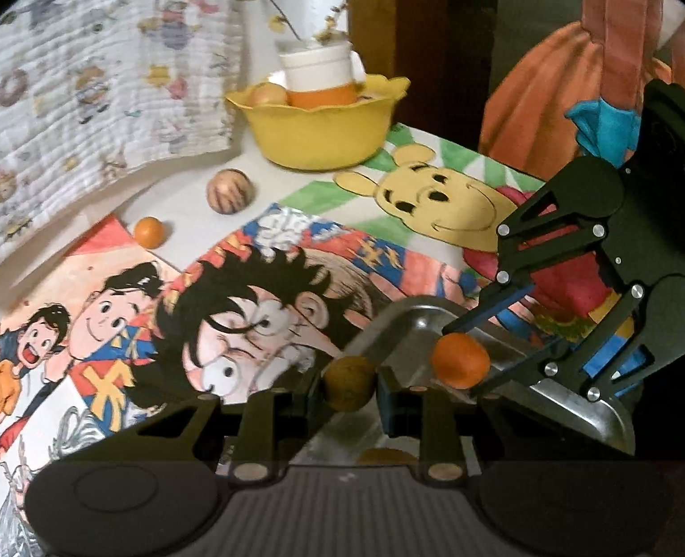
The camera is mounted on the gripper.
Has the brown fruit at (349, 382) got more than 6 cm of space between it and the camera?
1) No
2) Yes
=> 2
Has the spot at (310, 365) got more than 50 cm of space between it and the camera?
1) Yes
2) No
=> 2
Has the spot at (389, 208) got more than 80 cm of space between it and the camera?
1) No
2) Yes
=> 1
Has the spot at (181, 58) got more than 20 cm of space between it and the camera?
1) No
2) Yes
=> 2
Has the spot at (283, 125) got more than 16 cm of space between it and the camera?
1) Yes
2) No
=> 1
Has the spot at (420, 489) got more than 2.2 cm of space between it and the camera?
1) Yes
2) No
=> 1
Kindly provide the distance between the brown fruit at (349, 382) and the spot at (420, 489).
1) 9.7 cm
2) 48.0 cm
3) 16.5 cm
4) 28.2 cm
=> 1
